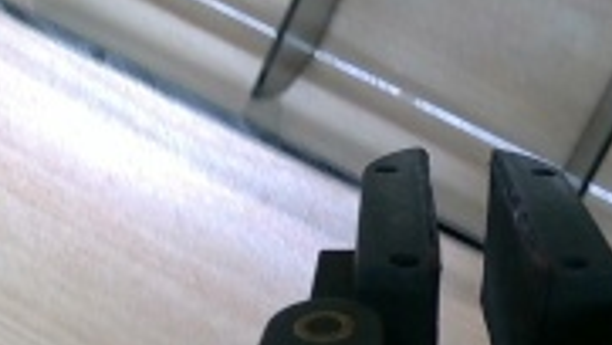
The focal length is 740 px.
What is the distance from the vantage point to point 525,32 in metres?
0.14

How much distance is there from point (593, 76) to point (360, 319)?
3.75 inches

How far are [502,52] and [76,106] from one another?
0.10 meters

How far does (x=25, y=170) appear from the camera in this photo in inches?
7.07

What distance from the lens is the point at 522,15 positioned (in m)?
0.14

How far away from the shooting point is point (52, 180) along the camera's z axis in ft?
0.58

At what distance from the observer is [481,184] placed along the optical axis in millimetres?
152

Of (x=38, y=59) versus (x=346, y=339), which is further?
(x=38, y=59)

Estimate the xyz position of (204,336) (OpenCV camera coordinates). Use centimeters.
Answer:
(-2.3, 3.8, 17.3)

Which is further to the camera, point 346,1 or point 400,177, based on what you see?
point 346,1

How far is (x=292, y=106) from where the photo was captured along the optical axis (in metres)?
0.16

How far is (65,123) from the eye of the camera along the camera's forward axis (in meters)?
0.17

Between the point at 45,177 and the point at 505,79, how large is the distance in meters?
0.11

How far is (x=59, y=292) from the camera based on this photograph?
0.595ft

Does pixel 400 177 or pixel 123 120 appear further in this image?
pixel 123 120

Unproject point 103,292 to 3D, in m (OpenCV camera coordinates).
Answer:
(-0.046, 0.028, 0.178)

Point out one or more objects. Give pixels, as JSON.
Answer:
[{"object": "clear divided box", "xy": [393, 35]}]
